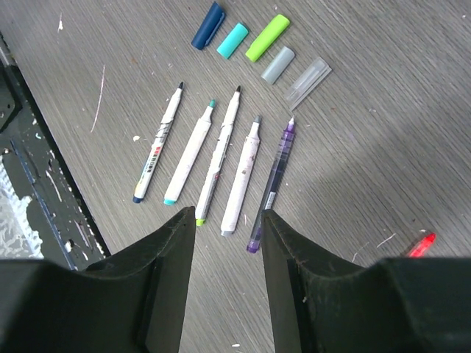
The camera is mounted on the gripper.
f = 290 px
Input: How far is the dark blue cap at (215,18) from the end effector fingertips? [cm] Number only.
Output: 19.3
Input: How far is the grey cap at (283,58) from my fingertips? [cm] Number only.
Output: 14.7
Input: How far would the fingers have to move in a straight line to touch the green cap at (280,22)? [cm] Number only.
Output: 16.9
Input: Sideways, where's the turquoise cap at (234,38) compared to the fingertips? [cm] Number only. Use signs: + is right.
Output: 0.4
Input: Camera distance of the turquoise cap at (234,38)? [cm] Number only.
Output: 24.8
